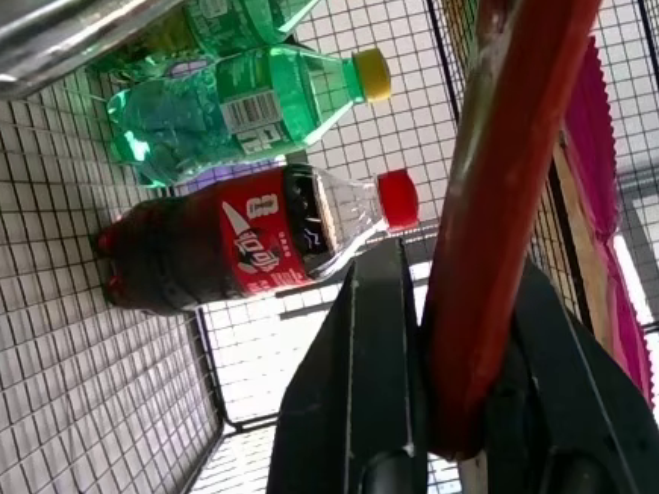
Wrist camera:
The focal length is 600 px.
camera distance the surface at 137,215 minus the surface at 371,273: 229 mm.
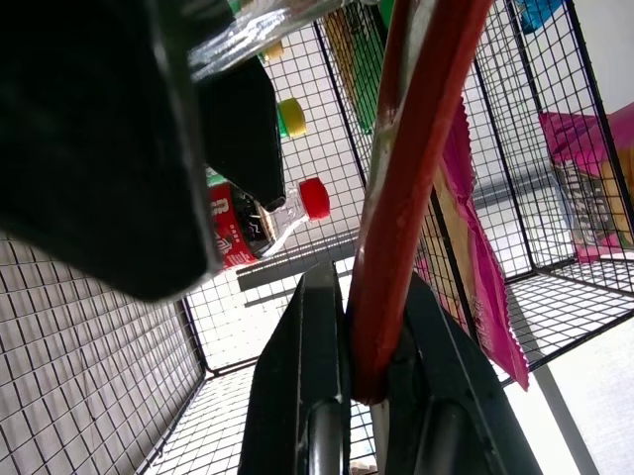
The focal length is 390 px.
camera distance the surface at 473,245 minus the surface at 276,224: -85 mm.
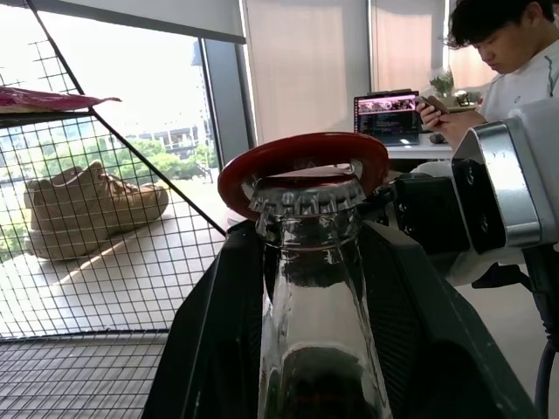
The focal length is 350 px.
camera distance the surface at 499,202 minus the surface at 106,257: -406 mm.
